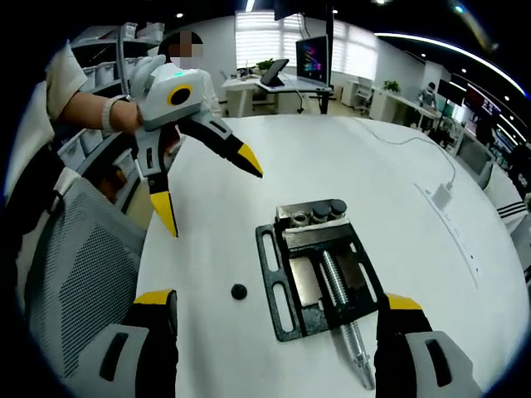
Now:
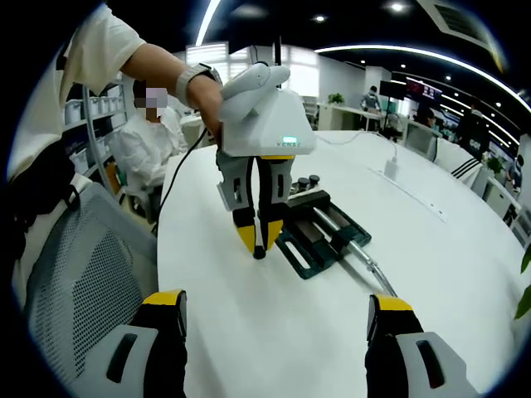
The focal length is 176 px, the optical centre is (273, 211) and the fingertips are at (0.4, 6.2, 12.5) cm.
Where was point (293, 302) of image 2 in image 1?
[258, 365]
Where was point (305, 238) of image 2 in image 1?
[297, 295]
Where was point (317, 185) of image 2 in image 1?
[340, 217]
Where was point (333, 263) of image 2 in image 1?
[322, 331]
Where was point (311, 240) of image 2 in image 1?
[302, 302]
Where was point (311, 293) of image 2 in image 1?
[283, 361]
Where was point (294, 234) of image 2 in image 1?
[289, 278]
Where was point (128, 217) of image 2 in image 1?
[115, 214]
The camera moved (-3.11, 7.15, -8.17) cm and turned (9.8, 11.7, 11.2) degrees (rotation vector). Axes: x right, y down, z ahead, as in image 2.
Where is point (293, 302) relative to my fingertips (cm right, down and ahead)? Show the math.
Match in image 1: (258, 365)
Lens distortion: too large to triangulate
Depth by eye ≈ 18.0 cm
Right of the camera ≈ 2.2 cm
Down from the camera ≈ 10.3 cm
From the fingertips = (right, down, depth) − fingertips = (2.2, 10.3, 18.0) − (0.4, 6.2, 12.5) = (1.8, 4.1, 5.5) cm
If I closed now, would that point be between the fingertips? no
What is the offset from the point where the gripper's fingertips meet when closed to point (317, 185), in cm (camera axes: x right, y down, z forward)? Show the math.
Match in image 1: (340, 217)
Lens distortion: small
Without the rotation = (340, 217) rotated by (-9.8, -11.7, -11.2) degrees = (305, 237)
Shift in y = 237 − 185 = 52 px
Pixels from centre = 237 − 211 = 26 px
Depth = (focal length × move down − pixels from centre × move ahead) ÷ shift = (176 × 7.15 − 26 × (-8.17)) ÷ 52 = (1258.4 − (-212.42)) ÷ 52 = 1470.82 ÷ 52 = 28.3 cm
Right of the camera ≈ 7.2 cm
Down from the camera ≈ -4.3 cm
From the fingertips = (right, down, depth) − fingertips = (7.2, -4.3, 28.3) − (0.4, 6.2, 12.5) = (6.8, -10.5, 15.8) cm
If I closed now, would that point be between the fingertips? no
